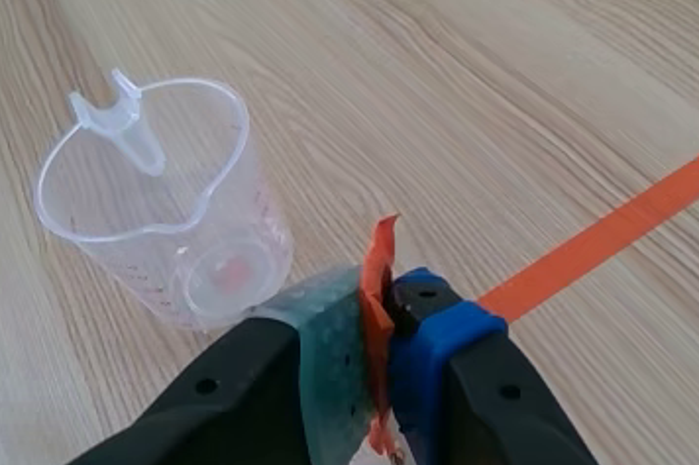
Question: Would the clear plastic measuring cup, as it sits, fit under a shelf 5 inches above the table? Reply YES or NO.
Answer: YES.

